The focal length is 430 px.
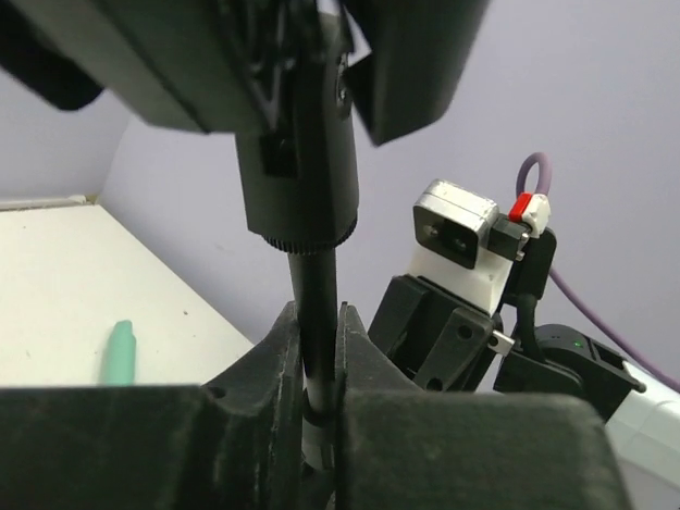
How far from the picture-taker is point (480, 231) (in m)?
0.219

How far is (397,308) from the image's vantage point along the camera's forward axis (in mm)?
242

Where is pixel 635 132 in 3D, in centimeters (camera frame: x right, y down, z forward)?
(34.9, -14.5, 49.7)

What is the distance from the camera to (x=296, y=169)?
8.2cm

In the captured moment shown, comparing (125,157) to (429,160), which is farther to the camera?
(125,157)

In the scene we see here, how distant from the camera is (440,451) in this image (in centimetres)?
3.0

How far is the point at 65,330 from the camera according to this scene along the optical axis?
512 mm

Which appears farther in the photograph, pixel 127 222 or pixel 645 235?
pixel 127 222

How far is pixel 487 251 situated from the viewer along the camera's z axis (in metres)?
0.237

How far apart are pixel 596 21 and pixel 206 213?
0.607m

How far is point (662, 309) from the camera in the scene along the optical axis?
52.0 cm

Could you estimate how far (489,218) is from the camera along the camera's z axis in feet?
0.731

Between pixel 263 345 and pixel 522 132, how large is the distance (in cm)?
53.4

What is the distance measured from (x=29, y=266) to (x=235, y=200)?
297 millimetres

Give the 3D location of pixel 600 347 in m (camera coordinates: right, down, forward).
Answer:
(0.191, 0.068, 0.308)

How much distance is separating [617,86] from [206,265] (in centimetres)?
64.7

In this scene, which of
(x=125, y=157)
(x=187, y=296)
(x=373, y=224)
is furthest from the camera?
(x=125, y=157)

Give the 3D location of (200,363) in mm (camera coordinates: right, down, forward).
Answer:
(-195, 152, 593)

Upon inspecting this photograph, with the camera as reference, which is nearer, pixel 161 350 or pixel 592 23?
pixel 592 23

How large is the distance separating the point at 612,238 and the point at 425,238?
40.2cm

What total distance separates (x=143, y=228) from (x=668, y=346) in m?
0.824

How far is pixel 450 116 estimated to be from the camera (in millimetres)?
565

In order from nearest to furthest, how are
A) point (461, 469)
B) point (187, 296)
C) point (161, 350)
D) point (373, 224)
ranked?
point (461, 469), point (161, 350), point (373, 224), point (187, 296)
